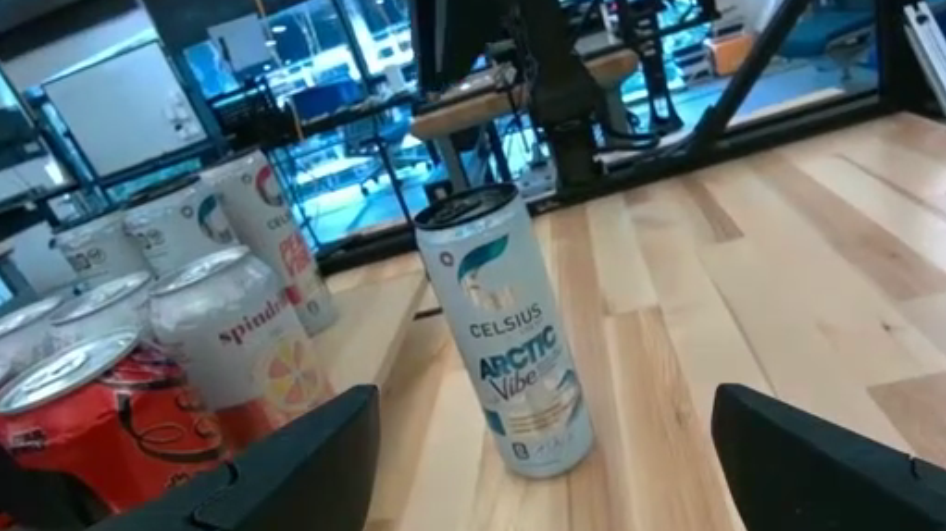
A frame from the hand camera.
**Question:** Hey, how wide's the can at pixel (545, 404)?
A) 2.9 centimeters
B) 5.3 centimeters
**Answer:** B

